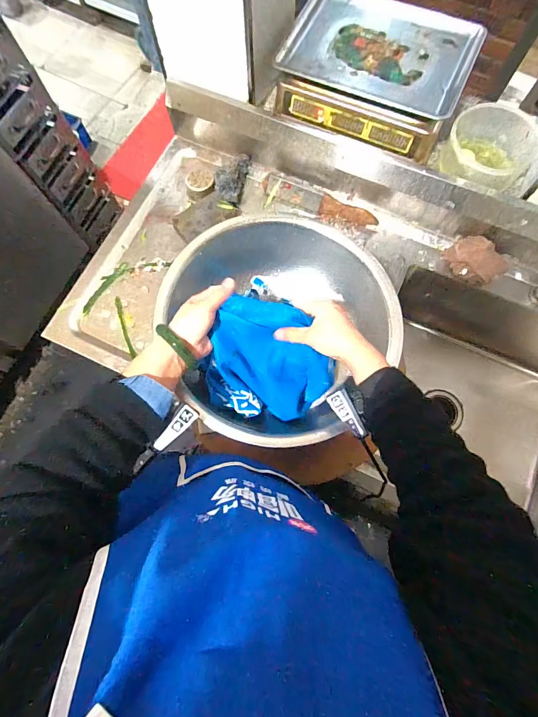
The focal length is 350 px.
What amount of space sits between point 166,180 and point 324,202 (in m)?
0.372

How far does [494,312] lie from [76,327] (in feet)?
3.059

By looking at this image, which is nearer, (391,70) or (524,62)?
(391,70)

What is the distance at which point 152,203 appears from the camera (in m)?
0.802

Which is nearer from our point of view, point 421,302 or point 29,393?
point 421,302

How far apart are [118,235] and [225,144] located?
317 mm

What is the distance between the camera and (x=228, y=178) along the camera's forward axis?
0.760 meters

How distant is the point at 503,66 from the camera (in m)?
1.248

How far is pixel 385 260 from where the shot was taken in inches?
29.76

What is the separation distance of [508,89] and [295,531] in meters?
2.342

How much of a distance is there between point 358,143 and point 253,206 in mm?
248

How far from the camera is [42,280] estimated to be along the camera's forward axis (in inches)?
51.31

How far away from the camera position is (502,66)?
1249 mm

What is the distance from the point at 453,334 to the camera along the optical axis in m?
0.930

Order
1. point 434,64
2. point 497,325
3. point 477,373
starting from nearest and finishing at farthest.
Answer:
1. point 434,64
2. point 497,325
3. point 477,373

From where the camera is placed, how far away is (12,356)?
4.321ft

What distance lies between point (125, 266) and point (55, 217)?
737 mm

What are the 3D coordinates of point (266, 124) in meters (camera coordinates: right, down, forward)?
(-0.006, -0.475, 0.714)

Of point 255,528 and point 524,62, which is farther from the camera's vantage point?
point 524,62

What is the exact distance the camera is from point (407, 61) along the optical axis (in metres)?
0.653

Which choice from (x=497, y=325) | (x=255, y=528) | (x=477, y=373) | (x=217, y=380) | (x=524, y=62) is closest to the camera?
(x=255, y=528)

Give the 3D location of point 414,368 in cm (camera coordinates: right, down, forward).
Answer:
(39.0, 2.8, 94.7)

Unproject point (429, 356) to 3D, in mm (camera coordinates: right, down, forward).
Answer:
(431, -6, 942)
